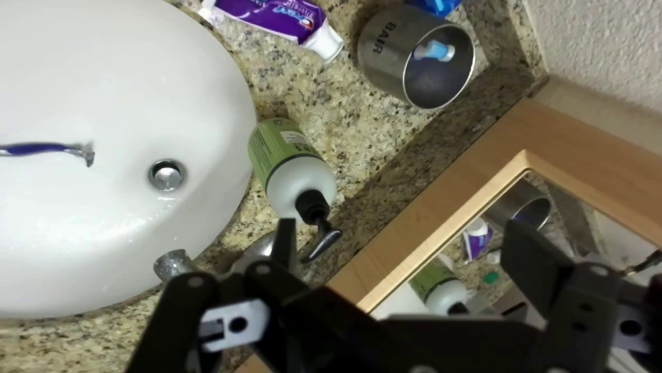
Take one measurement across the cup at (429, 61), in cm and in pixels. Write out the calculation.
Actual span ~ 11.9 cm
Edges: (361, 29), (470, 81)
Span in the image = sqrt((470 - 361)**2 + (81 - 29)**2) = 121 px
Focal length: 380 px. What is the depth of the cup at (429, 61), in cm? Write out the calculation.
Distance = focal length * actual span / span in the image = 380 * 11.9 / 121 = 37.4 cm
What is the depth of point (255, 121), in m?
0.432
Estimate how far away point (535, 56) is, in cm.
40.6
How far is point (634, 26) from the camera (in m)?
0.302
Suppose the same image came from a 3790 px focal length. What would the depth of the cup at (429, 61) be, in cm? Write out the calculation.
Distance = focal length * actual span / span in the image = 3790 * 11.9 / 121 = 372.7 cm
